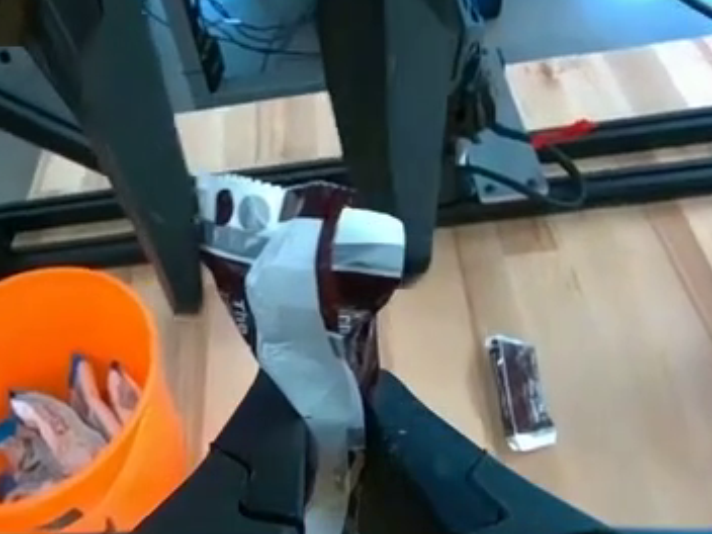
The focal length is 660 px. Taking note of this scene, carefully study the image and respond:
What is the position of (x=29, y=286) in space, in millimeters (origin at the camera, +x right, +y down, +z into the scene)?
(-193, 11, 371)

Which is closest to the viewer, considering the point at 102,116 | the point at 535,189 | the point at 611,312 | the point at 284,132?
the point at 102,116

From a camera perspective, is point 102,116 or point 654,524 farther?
point 654,524

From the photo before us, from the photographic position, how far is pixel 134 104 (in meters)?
0.09

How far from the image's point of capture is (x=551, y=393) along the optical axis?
424 millimetres

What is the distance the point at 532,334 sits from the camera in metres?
0.45

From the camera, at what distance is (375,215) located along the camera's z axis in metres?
0.08

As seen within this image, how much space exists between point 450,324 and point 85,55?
39.3cm

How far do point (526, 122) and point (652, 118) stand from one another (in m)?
0.09

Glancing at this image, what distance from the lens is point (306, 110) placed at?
0.63 meters

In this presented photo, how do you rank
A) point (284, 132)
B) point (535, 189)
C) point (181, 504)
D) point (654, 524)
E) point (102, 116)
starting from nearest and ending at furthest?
point (181, 504) → point (102, 116) → point (654, 524) → point (535, 189) → point (284, 132)

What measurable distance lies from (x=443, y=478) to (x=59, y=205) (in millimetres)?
553

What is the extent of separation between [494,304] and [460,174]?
3.87 inches

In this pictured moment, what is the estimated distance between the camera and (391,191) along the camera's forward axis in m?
0.10

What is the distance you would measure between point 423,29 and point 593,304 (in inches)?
15.59

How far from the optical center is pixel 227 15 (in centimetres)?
197.5

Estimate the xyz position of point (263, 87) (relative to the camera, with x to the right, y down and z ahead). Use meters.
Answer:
(-0.253, -0.484, 1.788)

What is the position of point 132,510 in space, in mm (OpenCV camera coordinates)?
(-127, 138, 357)

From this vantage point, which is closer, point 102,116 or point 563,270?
point 102,116

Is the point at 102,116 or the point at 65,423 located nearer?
the point at 102,116

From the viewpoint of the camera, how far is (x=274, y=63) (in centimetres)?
186.3

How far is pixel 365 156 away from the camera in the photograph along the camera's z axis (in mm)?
111
